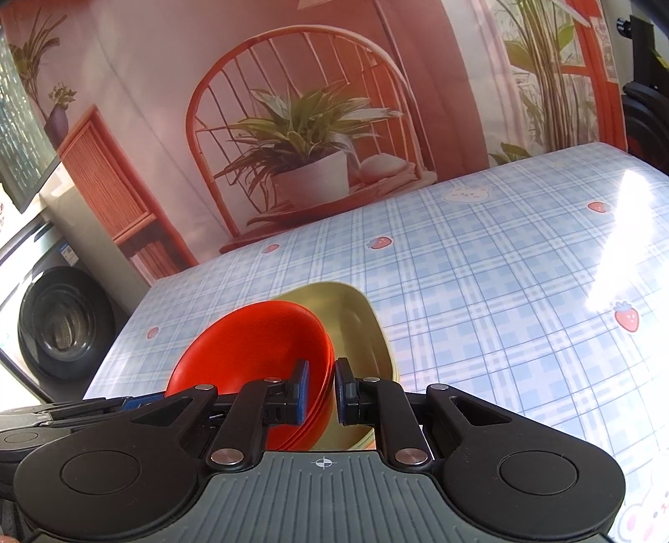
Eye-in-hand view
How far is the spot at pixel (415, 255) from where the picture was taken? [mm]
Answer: 324 mm
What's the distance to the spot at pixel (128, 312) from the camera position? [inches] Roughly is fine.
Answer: 56 in
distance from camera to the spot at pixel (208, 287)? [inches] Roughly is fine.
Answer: 19 in
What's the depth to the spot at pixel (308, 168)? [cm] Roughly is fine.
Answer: 55 cm
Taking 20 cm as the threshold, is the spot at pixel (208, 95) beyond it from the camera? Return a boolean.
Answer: True
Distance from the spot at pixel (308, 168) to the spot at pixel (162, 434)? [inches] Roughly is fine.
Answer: 22 in
